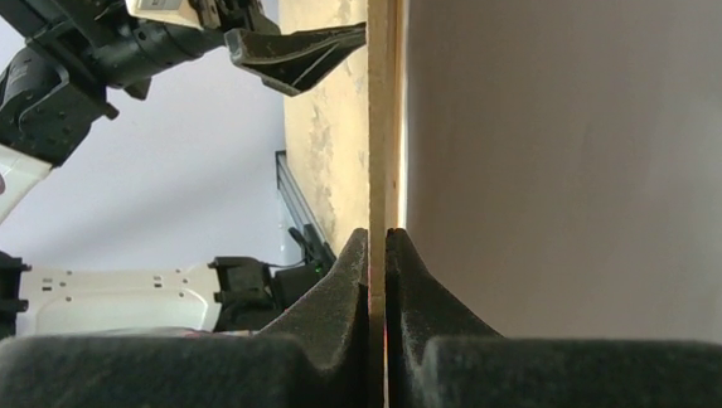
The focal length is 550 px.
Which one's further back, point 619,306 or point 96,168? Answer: point 96,168
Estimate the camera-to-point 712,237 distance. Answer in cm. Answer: 18.1 centimeters
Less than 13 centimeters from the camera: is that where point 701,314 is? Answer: nope
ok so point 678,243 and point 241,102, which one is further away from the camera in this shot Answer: point 241,102
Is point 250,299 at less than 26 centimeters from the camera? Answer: nope
